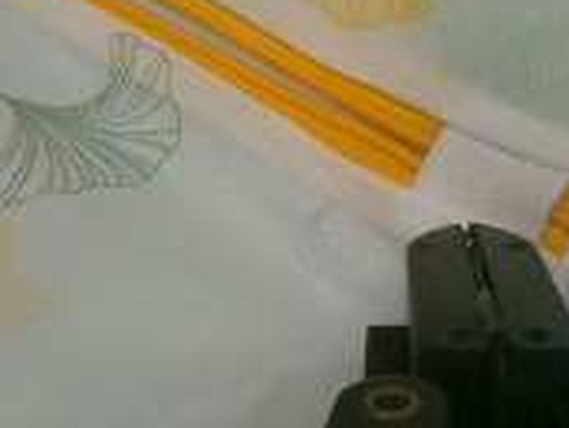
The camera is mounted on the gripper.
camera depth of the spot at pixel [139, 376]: 119 millimetres
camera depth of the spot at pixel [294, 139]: 132 millimetres
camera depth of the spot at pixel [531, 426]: 69 millimetres
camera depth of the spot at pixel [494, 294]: 77 millimetres
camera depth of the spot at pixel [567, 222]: 105 millimetres
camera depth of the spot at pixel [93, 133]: 153 millimetres
